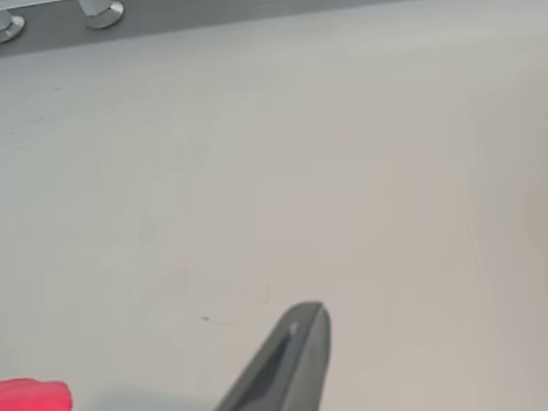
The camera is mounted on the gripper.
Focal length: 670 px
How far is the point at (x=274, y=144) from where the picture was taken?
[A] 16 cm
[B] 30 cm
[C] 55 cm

C

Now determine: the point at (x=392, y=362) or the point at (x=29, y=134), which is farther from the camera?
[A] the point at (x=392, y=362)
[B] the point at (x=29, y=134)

B

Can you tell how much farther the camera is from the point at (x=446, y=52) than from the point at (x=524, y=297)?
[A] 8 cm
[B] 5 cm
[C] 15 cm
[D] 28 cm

C

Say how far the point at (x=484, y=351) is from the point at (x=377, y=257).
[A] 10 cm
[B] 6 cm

A

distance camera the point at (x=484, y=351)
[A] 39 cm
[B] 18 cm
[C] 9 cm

A

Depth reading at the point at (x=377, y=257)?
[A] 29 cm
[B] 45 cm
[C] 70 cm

B

